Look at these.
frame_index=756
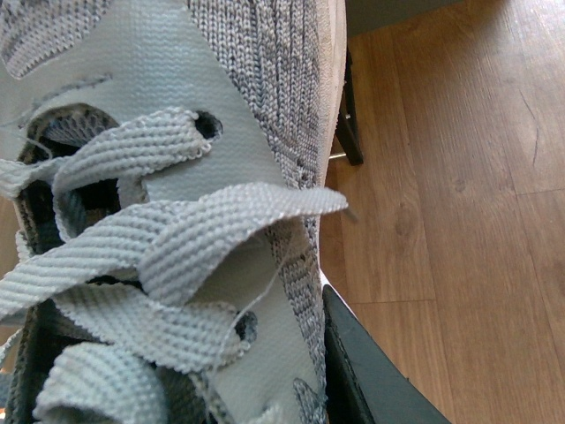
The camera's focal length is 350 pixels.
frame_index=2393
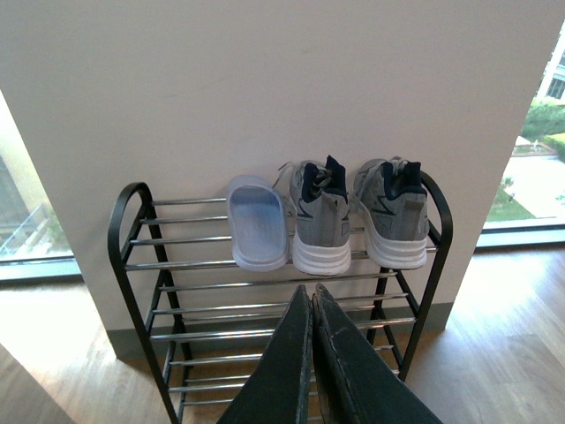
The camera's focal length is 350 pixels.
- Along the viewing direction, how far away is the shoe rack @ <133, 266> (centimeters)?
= 50.2
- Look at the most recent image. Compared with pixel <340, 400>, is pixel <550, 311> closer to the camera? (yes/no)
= no
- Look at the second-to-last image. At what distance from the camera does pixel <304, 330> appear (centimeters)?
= 7.0
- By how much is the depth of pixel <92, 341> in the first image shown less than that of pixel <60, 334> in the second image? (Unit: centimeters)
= 96.3
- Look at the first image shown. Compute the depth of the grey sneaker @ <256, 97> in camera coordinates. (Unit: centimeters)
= 6.9
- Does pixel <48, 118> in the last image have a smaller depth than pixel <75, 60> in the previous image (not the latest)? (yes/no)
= no
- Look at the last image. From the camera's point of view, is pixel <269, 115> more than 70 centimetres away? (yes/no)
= no
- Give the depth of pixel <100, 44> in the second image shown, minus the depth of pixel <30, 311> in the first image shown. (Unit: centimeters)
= 44.2
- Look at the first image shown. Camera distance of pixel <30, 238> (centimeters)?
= 6.8
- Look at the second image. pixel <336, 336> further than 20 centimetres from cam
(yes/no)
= no
